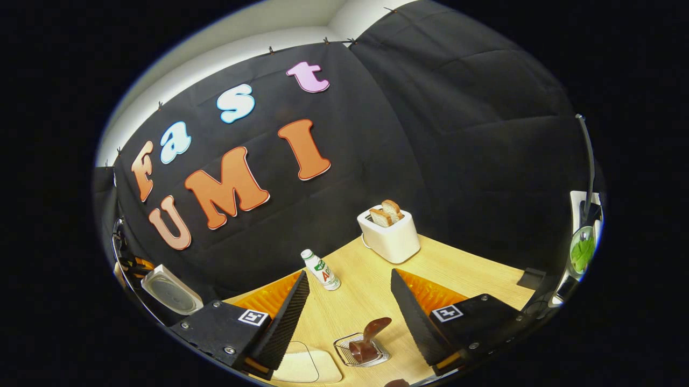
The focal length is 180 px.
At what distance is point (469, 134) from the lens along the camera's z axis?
0.606 m

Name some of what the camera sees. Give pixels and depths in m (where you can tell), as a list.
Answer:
- small white bottle (321, 270): 0.484 m
- brown wooden spoon (371, 332)
- wire chopstick holder (344, 350)
- white toaster (388, 234): 0.471 m

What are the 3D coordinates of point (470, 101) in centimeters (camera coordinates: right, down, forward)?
(54.5, -47.8, 50.4)

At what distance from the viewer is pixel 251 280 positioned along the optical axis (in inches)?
29.48

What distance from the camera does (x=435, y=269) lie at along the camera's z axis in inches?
16.05

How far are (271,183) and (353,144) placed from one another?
1.560ft

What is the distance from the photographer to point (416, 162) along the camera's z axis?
102.6 cm

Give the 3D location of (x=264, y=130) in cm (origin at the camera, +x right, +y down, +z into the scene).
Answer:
(-39.9, -35.6, 70.1)

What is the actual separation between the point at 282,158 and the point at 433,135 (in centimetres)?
78.2

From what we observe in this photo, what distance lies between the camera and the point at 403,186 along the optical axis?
3.329ft

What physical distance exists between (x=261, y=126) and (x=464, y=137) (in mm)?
976

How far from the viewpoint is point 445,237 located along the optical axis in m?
1.009

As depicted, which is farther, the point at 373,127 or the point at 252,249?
the point at 373,127

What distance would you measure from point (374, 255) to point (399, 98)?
97.3cm

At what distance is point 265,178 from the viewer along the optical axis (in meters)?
0.735

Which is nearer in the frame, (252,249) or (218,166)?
(218,166)

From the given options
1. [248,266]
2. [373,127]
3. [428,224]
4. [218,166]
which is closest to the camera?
[218,166]

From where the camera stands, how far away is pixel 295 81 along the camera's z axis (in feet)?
2.322
